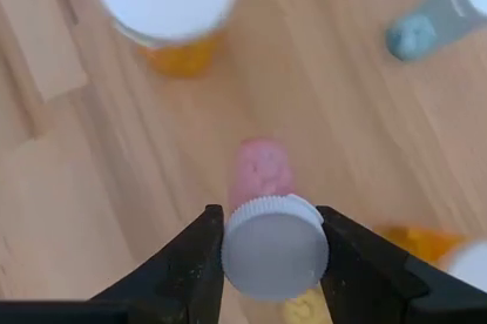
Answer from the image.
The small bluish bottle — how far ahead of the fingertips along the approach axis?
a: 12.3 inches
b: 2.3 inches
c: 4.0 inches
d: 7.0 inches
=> b
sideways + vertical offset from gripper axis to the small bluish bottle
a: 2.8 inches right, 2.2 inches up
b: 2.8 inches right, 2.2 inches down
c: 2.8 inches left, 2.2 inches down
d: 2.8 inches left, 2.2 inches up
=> a
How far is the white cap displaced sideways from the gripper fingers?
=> 0.1 inches left.
